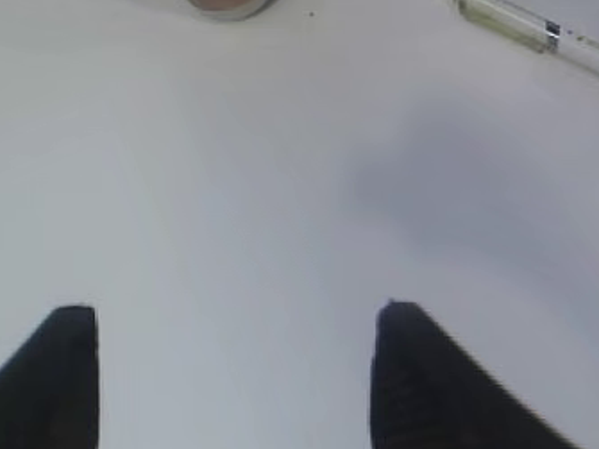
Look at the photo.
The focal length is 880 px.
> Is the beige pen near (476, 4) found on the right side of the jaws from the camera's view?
yes
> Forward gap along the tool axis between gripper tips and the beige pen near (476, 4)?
approximately 30.9 centimetres
